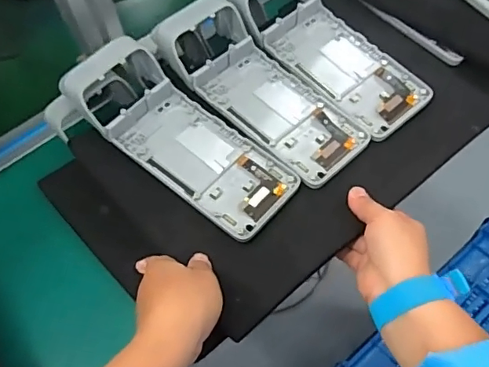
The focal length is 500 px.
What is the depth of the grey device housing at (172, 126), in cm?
44.1
